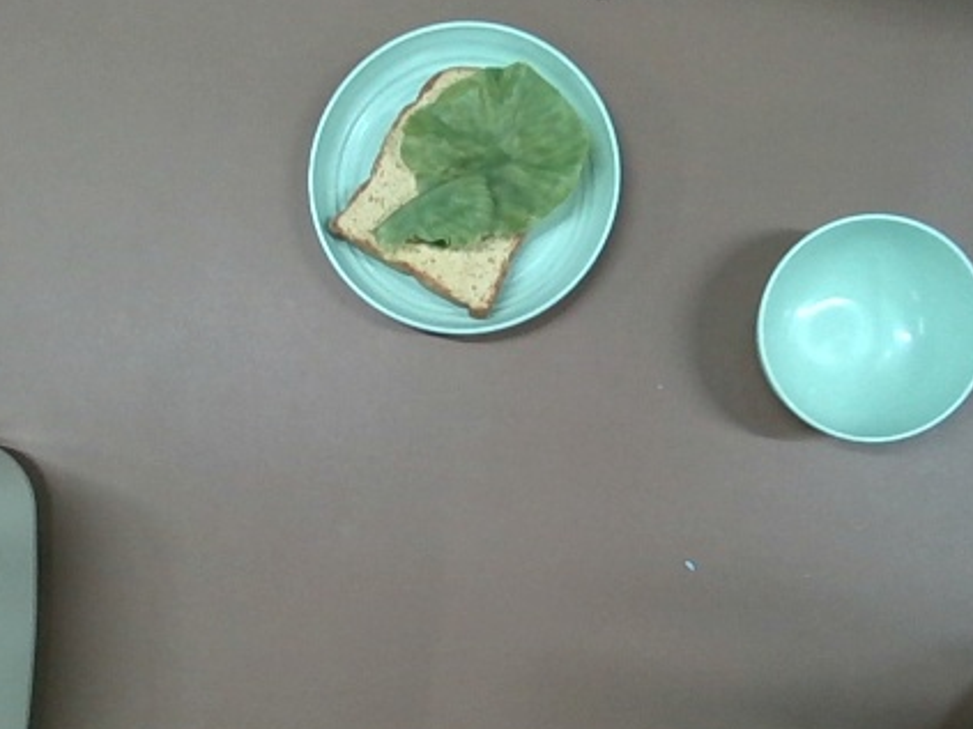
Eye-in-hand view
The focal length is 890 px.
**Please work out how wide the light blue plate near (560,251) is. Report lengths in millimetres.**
Somewhere near 199 millimetres.

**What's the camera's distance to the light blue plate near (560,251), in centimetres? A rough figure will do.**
Around 58 centimetres.

